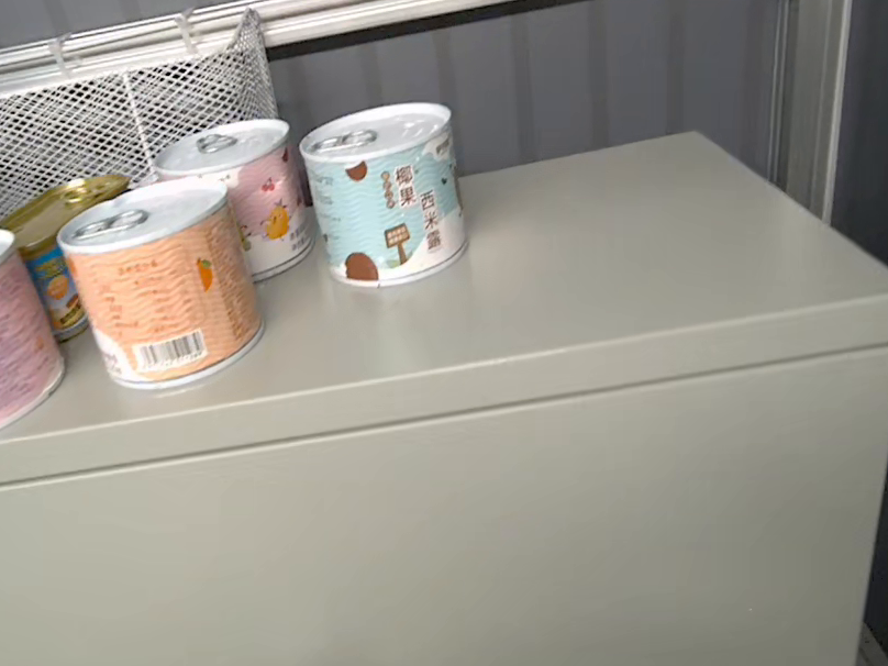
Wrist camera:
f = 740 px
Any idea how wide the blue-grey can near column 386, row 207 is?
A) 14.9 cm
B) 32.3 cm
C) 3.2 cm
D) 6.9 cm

D) 6.9 cm

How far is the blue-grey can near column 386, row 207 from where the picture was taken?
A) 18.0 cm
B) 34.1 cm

B) 34.1 cm

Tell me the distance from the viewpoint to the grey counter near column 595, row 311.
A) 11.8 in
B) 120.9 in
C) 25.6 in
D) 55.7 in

A) 11.8 in

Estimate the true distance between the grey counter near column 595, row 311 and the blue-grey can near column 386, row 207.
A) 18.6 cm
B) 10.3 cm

B) 10.3 cm

